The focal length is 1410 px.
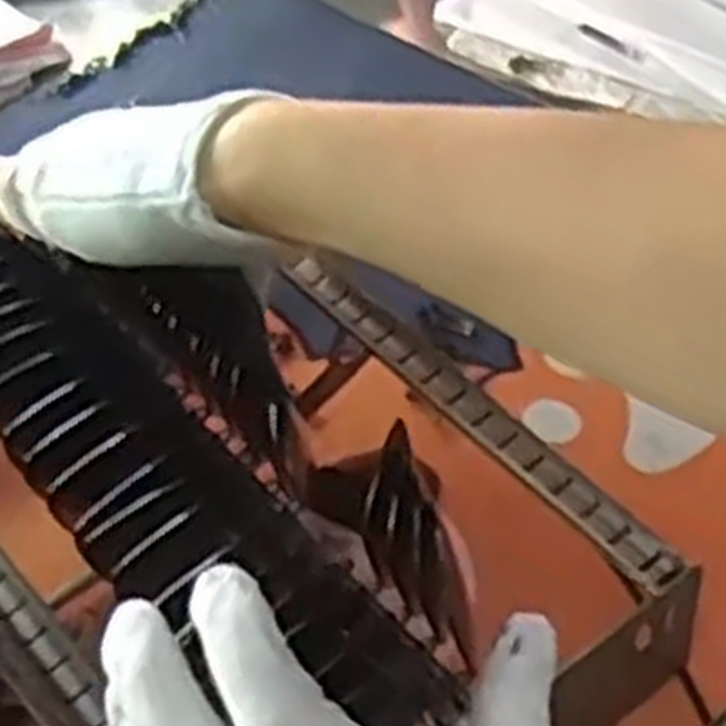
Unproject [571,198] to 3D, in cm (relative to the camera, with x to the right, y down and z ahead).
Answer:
(5.1, -4.0, 34.4)

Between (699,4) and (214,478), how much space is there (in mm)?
403

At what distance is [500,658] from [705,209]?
0.125 meters

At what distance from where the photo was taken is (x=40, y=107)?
67.7 cm

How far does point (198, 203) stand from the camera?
40.8cm

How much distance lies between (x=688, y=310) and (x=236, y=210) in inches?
5.58

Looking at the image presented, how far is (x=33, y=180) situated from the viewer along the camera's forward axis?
446 millimetres

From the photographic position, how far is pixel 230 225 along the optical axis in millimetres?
416

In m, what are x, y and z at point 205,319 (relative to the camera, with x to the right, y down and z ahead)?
(-0.050, -0.014, 0.446)

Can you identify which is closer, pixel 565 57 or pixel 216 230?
pixel 216 230

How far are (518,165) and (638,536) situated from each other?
0.404 ft

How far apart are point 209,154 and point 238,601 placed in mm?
140

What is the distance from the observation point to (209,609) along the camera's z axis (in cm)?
33.7

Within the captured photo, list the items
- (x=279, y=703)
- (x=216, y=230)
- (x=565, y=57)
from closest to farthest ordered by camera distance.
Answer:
(x=279, y=703) < (x=216, y=230) < (x=565, y=57)

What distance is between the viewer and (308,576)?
0.385m

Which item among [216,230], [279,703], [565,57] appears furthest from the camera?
[565,57]

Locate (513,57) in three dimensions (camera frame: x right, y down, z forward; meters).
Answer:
(0.072, -0.147, 0.680)

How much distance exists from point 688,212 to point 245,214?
5.36 inches

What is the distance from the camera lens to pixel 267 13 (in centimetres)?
71.6

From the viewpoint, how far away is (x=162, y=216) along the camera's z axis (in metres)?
0.415

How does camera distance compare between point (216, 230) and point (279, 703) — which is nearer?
point (279, 703)

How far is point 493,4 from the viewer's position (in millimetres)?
709
